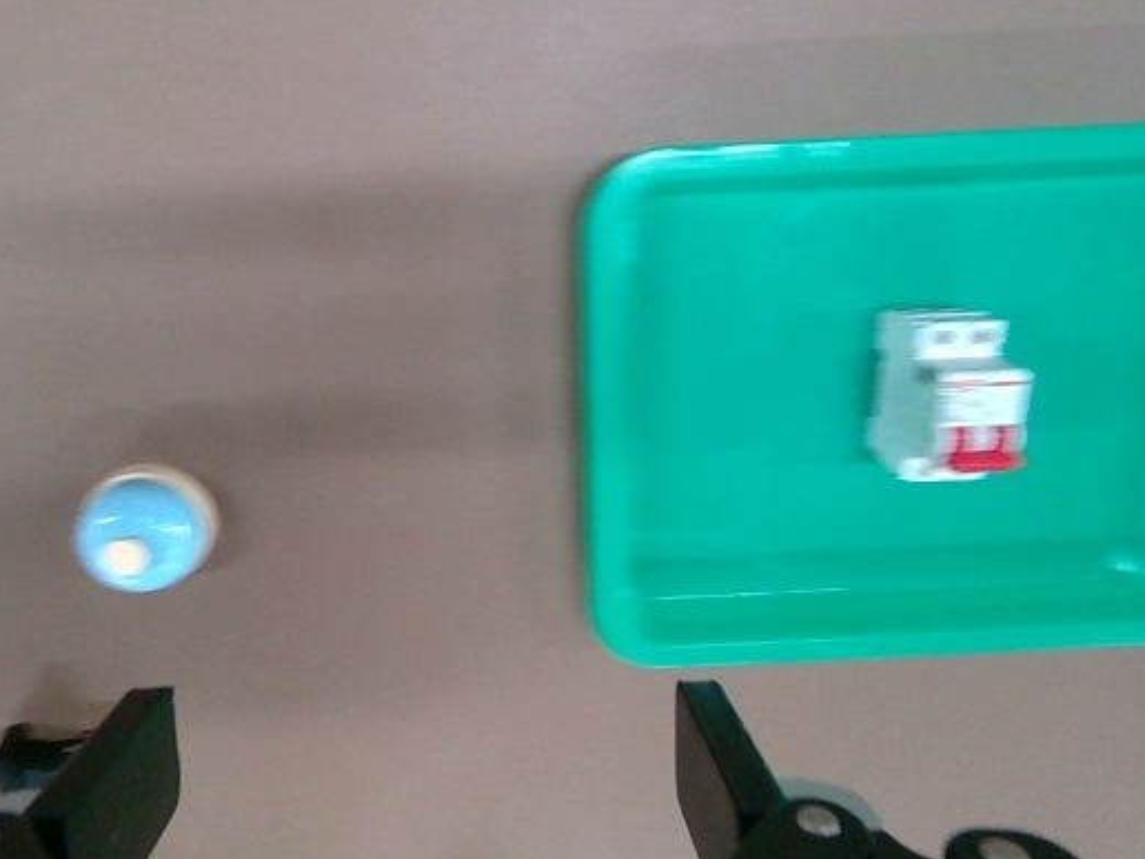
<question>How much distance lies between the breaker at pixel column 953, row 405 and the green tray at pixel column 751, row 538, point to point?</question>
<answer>13.0 cm</answer>
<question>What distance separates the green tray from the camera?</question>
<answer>45.6 cm</answer>
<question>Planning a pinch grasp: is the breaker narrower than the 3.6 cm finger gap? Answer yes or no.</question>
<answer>no</answer>
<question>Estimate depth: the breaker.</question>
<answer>36.4 cm</answer>
